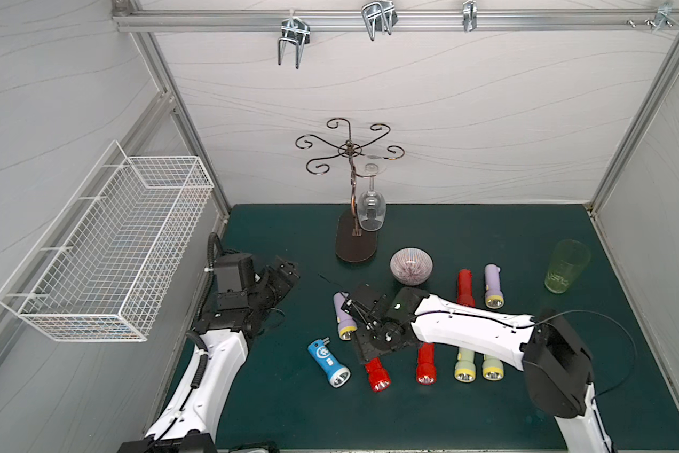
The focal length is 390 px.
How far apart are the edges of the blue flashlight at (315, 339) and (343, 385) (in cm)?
12.2
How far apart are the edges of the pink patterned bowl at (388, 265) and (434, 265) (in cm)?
12.4
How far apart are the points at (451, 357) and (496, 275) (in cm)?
26.2
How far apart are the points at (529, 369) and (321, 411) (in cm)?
55.4
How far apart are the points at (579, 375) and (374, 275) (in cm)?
65.8
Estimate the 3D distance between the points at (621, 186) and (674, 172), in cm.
23.8
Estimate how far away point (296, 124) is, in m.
1.048
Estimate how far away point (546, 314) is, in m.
0.528
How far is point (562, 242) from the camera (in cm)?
96.6
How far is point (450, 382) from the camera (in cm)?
88.3
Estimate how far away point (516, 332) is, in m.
0.526
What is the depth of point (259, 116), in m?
1.014
